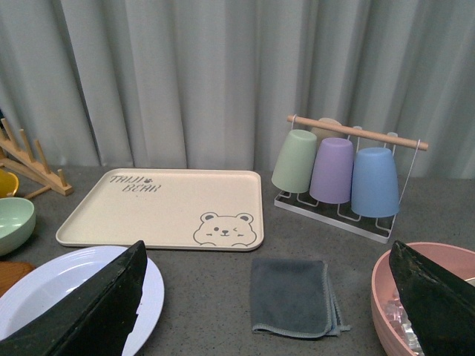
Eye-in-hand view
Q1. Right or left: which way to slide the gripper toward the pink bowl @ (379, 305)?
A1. Right.

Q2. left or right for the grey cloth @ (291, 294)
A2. Right.

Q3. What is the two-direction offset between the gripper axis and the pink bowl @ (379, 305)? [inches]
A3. 5.8in right, 8.1in down.

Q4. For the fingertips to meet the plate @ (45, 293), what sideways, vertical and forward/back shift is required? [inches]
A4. 11.0in left, 10.7in down, 7.9in forward.

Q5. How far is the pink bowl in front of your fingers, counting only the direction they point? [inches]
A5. ~5.3in.

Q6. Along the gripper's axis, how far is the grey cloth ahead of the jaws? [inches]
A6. ~8.4in.

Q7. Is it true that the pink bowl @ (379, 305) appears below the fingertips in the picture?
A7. Yes.

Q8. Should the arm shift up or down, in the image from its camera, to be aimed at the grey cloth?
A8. Down.

